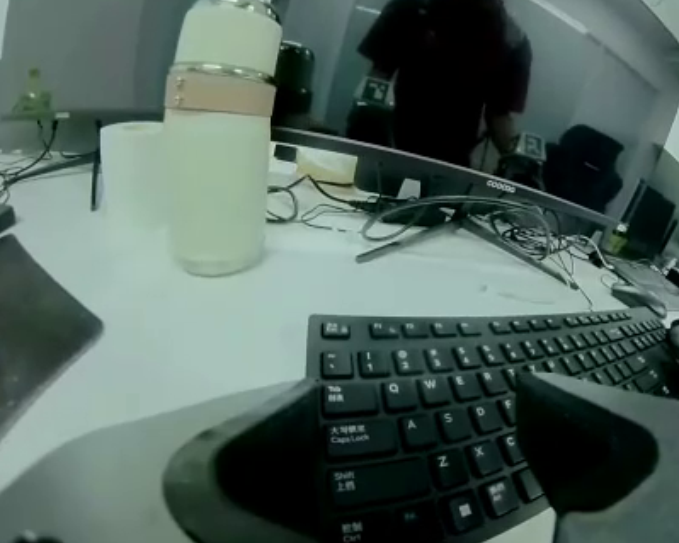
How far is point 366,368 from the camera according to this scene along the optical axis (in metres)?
0.14

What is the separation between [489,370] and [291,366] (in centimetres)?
12.0

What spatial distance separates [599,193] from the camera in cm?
25.2

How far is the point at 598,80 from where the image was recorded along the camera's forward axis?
0.555ft

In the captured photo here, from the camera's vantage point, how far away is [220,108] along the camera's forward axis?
150 millimetres

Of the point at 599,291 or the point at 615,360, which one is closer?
the point at 615,360

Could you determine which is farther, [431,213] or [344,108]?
[431,213]

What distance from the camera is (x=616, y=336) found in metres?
0.15

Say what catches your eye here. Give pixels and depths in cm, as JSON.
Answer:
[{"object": "keyboard", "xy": [470, 382], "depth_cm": 12.3}]

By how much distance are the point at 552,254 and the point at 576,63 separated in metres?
0.34

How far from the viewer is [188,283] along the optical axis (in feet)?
0.69

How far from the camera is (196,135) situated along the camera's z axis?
0.514ft

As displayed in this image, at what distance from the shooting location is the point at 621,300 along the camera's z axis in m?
0.26

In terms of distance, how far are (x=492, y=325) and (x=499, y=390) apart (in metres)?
0.06

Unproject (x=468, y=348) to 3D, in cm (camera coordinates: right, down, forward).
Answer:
(7.8, 5.0, 14.4)

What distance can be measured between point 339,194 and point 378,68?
0.818 ft

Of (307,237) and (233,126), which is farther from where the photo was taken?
(307,237)

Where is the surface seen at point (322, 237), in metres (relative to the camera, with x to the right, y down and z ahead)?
(-0.021, -0.040, 0.311)
